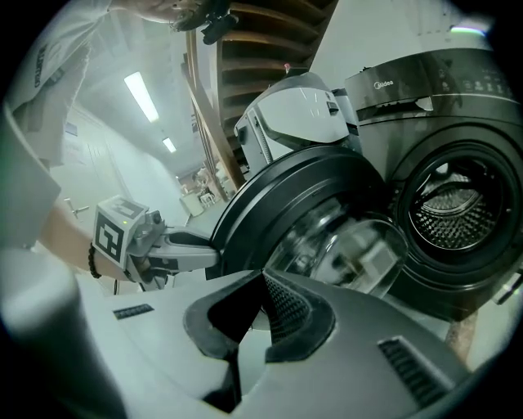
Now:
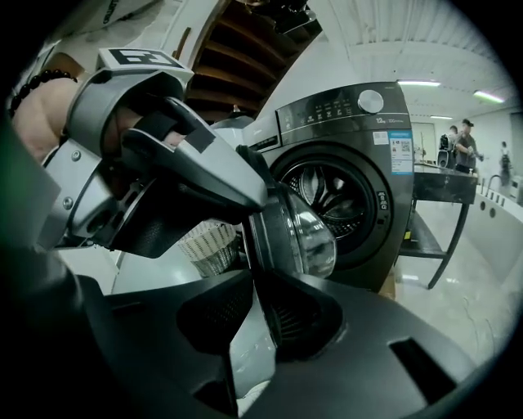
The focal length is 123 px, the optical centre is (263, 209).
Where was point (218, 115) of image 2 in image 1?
[263, 85]
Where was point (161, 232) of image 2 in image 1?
moved
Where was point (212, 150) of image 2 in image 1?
moved
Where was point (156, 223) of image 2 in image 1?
moved
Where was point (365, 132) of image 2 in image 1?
out of view
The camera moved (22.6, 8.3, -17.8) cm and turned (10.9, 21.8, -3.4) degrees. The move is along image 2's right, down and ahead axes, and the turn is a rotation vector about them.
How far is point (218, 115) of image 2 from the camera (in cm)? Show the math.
Same point in image 1: (263, 85)
Lens distortion: too large to triangulate
Depth by eye ≈ 142.2 cm
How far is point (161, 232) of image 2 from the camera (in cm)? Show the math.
Same point in image 1: it moved, so can't triangulate
Depth by eye ≈ 7.6 cm
